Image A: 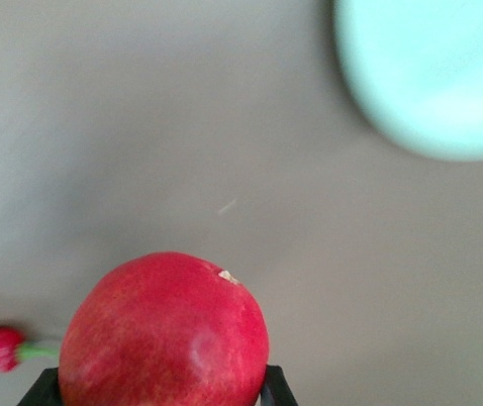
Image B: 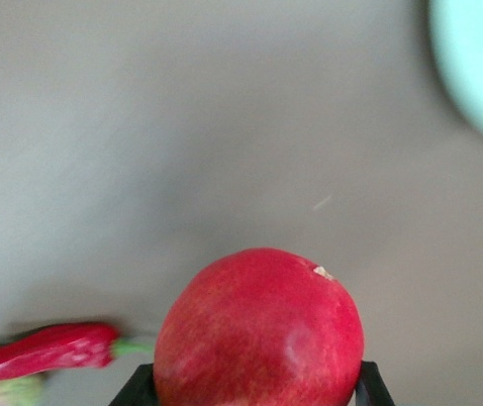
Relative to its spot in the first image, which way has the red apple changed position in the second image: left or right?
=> right
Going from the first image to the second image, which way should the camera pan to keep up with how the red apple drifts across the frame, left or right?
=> right
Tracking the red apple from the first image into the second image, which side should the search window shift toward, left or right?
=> right
